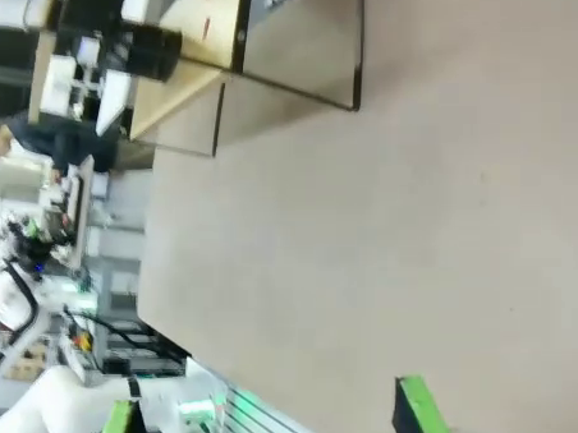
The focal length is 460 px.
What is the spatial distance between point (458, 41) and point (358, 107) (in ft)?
0.487

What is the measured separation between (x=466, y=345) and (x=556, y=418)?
10.3 cm

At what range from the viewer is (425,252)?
41.4cm

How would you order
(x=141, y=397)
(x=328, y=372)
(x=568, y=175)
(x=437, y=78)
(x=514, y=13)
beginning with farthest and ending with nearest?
(x=141, y=397) > (x=328, y=372) > (x=437, y=78) > (x=514, y=13) > (x=568, y=175)

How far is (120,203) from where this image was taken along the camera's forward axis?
4098mm

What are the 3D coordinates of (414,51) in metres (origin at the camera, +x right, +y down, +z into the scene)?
(0.133, -0.173, 0.453)

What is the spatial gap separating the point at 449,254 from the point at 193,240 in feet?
1.918

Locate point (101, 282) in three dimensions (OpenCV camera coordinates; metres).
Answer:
(-1.009, 0.350, 2.334)

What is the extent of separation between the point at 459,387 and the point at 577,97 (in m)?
0.254

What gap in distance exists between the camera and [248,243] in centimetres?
69.4

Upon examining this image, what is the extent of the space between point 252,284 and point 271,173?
164 millimetres

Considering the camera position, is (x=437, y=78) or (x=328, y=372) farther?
(x=328, y=372)

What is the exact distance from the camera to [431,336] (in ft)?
1.289

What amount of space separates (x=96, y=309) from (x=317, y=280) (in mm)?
2077

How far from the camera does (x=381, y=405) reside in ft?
1.395

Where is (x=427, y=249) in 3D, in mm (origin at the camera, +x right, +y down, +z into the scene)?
(128, 29, 413)

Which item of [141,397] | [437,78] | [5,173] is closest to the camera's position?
[437,78]

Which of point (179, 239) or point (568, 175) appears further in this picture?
point (179, 239)

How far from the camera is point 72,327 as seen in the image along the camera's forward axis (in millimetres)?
2550

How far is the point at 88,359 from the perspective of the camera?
2314 mm

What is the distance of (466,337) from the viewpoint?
361 mm

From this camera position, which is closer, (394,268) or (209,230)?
(394,268)

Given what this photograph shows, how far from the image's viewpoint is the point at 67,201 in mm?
2224
